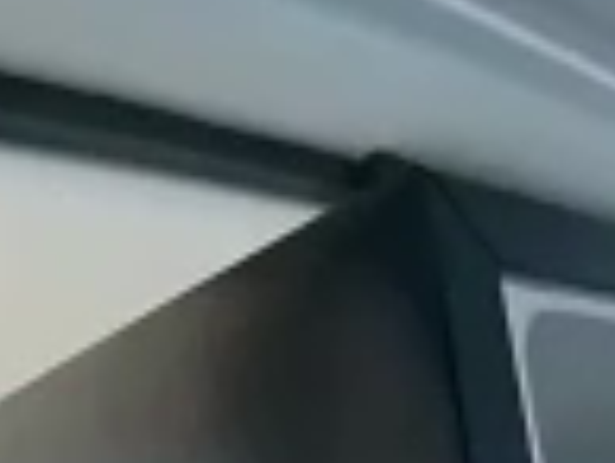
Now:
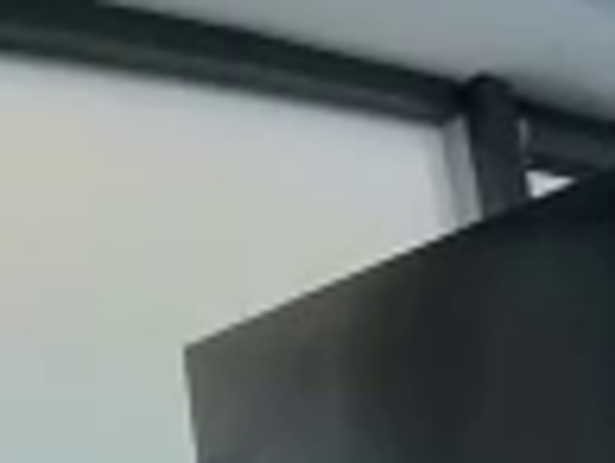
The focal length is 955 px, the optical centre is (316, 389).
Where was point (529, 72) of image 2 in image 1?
[422, 147]
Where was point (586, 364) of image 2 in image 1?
out of view
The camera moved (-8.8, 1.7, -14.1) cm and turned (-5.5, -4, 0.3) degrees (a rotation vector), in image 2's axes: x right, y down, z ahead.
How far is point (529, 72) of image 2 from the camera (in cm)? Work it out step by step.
In image 1: (422, 147)
Lens distortion: too large to triangulate
Estimated depth ≈ 160.1 cm
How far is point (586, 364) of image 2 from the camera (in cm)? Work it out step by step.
In image 1: out of view, so can't triangulate
Estimated depth ≈ 35.6 cm
